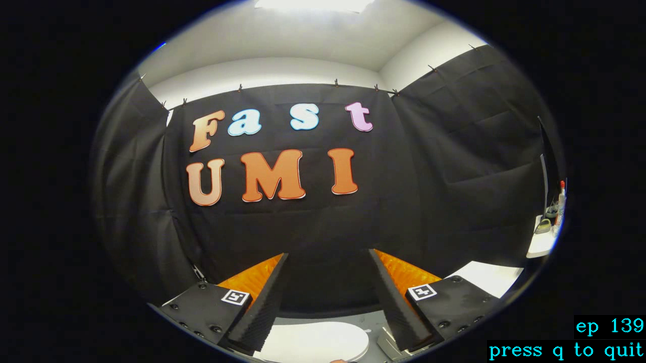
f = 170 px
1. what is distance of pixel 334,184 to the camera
Approx. 106 cm.
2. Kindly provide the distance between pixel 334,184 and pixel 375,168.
Approx. 34 cm.
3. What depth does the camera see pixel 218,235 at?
Approx. 90 cm.
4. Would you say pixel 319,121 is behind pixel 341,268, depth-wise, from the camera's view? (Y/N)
Y.
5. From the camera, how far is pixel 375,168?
Approx. 115 cm.
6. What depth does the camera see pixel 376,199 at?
Approx. 109 cm.
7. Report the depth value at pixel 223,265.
Approx. 89 cm.
